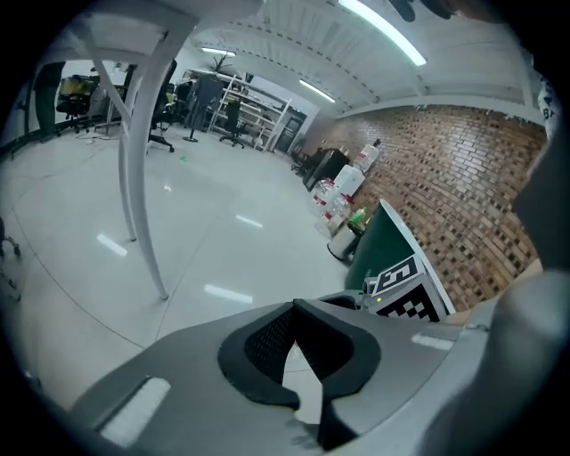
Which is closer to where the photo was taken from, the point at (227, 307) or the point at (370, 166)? The point at (227, 307).
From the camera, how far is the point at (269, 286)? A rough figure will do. 0.7 m.
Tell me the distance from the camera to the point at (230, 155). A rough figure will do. 2.1 m.
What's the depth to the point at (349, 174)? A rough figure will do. 1.7 m.
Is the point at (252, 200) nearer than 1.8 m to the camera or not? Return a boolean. True
